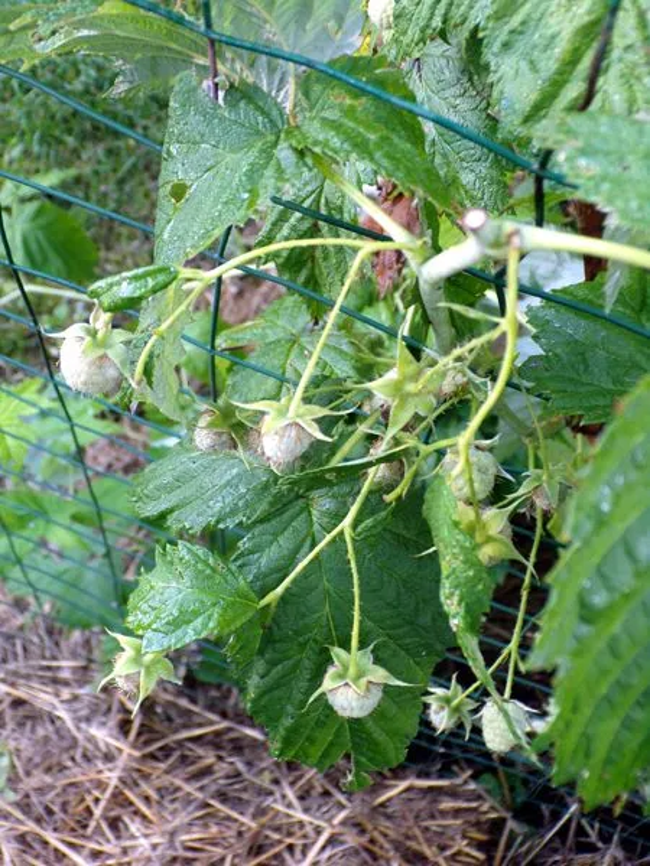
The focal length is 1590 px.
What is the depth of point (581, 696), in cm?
29.0
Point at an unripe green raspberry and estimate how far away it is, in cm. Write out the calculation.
Position in the image: (88, 368)
Endpoints: (61, 347), (116, 393)
Span in the image = √((116 − 61)² + (393 − 347)²) = 72 px
Actual span ≈ 1.6 cm
Depth = focal length × actual span ÷ span in the image = 1590 × 1.6 ÷ 72 = 35.3 cm
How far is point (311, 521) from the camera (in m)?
0.417
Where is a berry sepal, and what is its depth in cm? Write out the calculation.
Position in the image: (354, 683)
Endpoints: (308, 700), (413, 683)
Span in the image = √((413 − 308)² + (700 − 683)²) = 106 px
Actual span ≈ 2.5 cm
Depth = focal length × actual span ÷ span in the image = 1590 × 2.5 ÷ 106 = 37.5 cm
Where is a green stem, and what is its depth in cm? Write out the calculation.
Position in the image: (226, 270)
Endpoints: (136, 365), (393, 244)
Span in the image = √((393 − 136)² + (365 − 244)²) = 284 px
Actual span ≈ 5.9 cm
Depth = focal length × actual span ÷ span in the image = 1590 × 5.9 ÷ 284 = 33.0 cm
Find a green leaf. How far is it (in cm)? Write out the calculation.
Position in the image: (314, 599)
Endpoints: (221, 455), (406, 744)
Span in the image = √((406 − 221)² + (744 − 455)²) = 343 px
Actual span ≈ 9.0 cm
Depth = focal length × actual span ÷ span in the image = 1590 × 9.0 ÷ 343 = 41.7 cm
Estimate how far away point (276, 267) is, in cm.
41.3
